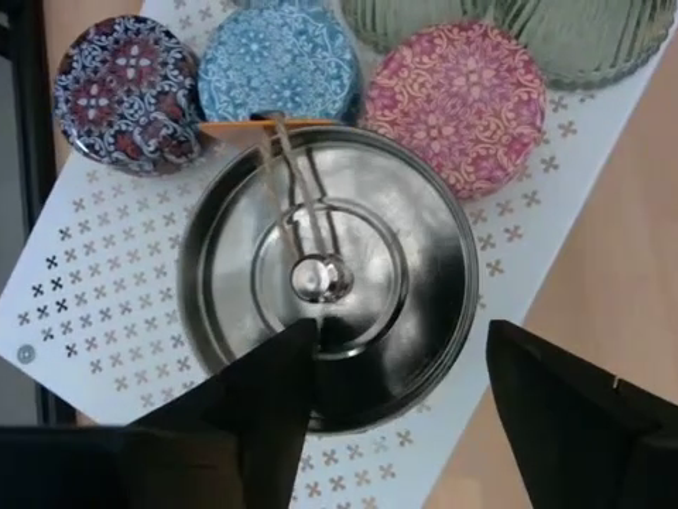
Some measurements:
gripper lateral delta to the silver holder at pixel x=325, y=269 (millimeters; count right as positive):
-18
